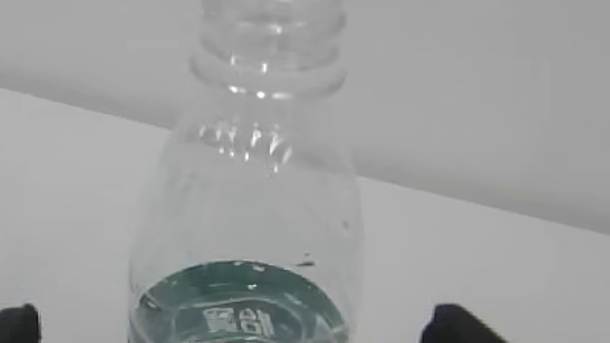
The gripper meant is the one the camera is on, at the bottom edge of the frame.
Measured from the fingertips, the bottle is 25.1 cm away.
